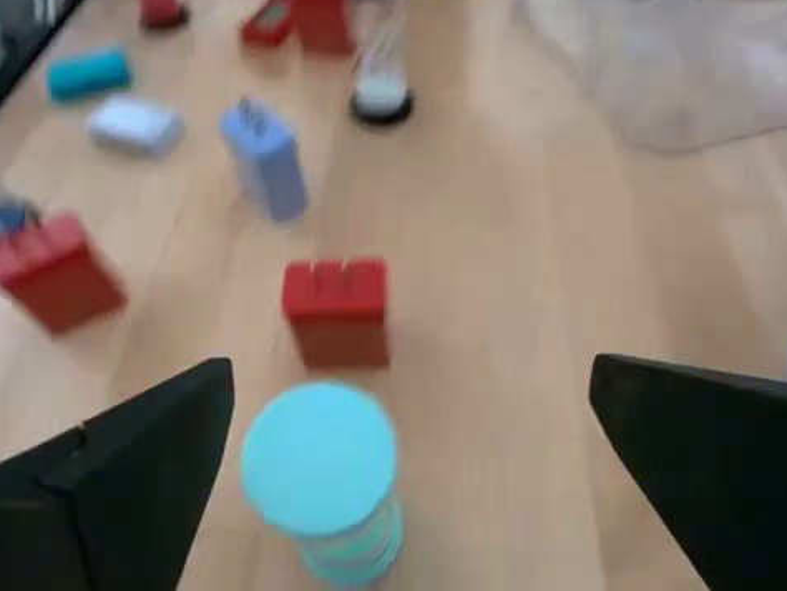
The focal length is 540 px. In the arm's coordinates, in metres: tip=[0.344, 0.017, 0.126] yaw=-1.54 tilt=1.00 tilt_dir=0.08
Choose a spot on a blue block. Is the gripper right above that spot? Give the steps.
Blue block: pixel (83, 75)
Where the gripper would land: (422, 540)
Error right in the picture ≈ -0.246 m
Error up in the picture ≈ 0.338 m
Picture right, in the arm's axes = (cos(yaw), sin(yaw)) = (cos(-1.54), sin(-1.54)) = (0.031, -1.000)
Picture up, in the arm's axes = (-sin(yaw), cos(yaw)) = (1.000, 0.031)
Move = error right × picture right + error up × picture up = -0.246 × (0.031, -1.000) + 0.338 × (1.000, 0.031) = (0.330, 0.256) m
Goal = tip + move = (0.344, 0.017) + (0.330, 0.256) = (0.674, 0.273) m
Distance to move = √(0.330² + 0.256²) = 0.418 m
Lined up (within 0.02 m)? 0.418 ≥ 0.02, so no
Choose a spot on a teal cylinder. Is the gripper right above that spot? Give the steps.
Teal cylinder: pixel (321, 440)
Where the gripper would land: (422, 540)
Error right in the picture ≈ -0.028 m
Error up in the picture ≈ 0.006 m
Picture right, in the arm's axes = (cos(yaw), sin(yaw)) = (cos(-1.54), sin(-1.54)) = (0.031, -1.000)
Picture up, in the arm's axes = (-sin(yaw), cos(yaw)) = (1.000, 0.031)
Move = error right × picture right + error up × picture up = -0.028 × (0.031, -1.000) + 0.006 × (1.000, 0.031) = (0.005, 0.028) m
Goal = tip + move = (0.344, 0.017) + (0.005, 0.028) = (0.349, 0.045) m
Distance to move = √(0.005² + 0.028²) = 0.028 m
Lined up (within 0.02 m)? 0.028 ≥ 0.02, so no
